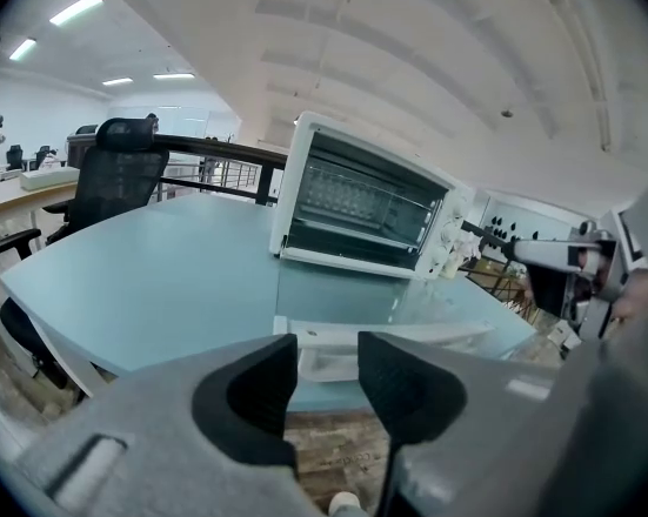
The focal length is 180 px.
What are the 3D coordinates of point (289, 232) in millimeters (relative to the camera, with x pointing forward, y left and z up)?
(323, 64, 49)

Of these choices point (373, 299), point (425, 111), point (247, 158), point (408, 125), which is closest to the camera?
point (373, 299)

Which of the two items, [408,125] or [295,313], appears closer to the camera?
[295,313]

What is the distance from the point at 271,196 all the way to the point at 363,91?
4175mm

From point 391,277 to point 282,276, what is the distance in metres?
0.268

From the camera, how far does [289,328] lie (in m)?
0.137

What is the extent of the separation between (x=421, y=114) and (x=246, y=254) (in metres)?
5.071

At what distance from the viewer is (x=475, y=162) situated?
324.8 cm

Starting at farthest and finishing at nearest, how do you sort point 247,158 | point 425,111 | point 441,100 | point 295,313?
point 425,111 → point 441,100 → point 247,158 → point 295,313

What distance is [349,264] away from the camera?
0.354m

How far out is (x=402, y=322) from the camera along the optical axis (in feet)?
0.870

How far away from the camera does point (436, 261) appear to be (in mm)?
388

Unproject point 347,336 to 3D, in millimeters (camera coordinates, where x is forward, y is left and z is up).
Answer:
(138, -19, -64)

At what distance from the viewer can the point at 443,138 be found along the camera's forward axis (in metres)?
3.654

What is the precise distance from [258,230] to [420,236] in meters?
0.430

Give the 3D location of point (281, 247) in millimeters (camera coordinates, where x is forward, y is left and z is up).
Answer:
(319, 78, 20)

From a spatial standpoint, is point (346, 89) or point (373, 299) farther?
point (346, 89)

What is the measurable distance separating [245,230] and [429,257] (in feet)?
1.567

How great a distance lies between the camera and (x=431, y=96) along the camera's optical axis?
8.049 ft

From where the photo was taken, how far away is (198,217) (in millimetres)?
437

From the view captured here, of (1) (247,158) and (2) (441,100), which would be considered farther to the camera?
(2) (441,100)

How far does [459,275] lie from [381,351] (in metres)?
0.774

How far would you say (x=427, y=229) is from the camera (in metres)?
0.383
